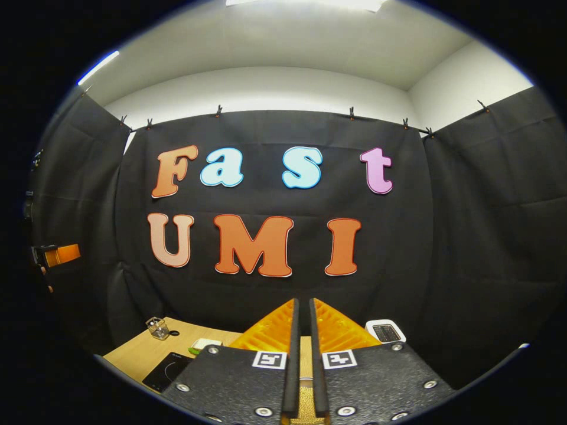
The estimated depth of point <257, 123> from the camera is 780 millimeters.
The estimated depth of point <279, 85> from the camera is 1071 millimeters.
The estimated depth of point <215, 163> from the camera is 749 millimeters.
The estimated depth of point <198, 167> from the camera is 763 millimeters.
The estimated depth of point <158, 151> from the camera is 788 millimeters.
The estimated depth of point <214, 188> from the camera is 742 millimeters.
